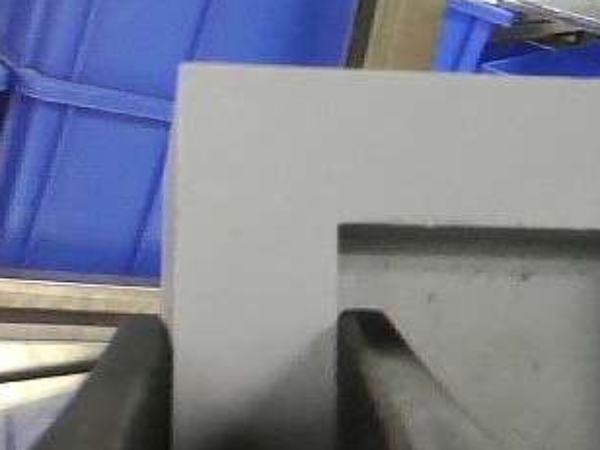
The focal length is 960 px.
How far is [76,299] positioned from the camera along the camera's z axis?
78.2 cm

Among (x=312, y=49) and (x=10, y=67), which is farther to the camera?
(x=312, y=49)

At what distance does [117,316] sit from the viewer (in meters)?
0.808

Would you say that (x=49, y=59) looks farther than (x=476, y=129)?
Yes

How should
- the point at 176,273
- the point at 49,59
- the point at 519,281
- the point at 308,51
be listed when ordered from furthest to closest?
the point at 308,51 > the point at 49,59 > the point at 519,281 > the point at 176,273

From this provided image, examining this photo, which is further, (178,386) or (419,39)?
(419,39)

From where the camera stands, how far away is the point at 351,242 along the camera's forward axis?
124 millimetres

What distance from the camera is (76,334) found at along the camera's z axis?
77.4cm

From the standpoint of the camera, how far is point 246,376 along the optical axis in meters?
0.112

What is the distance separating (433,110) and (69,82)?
670 millimetres

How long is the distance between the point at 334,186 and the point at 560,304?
38mm

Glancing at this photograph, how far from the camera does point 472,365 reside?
0.129 meters

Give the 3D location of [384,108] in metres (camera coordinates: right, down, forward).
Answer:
(0.010, -0.014, 0.117)

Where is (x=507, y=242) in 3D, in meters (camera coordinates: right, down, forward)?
(0.028, 0.002, 0.131)

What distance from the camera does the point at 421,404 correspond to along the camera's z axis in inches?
3.79

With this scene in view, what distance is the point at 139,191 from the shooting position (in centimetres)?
83.0

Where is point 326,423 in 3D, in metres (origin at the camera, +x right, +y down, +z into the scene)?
(0.003, 0.023, 0.115)

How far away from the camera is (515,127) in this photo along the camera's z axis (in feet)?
0.397

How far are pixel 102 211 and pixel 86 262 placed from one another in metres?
0.047

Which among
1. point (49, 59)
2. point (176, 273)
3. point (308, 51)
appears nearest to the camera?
point (176, 273)

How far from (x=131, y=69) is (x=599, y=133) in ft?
2.268
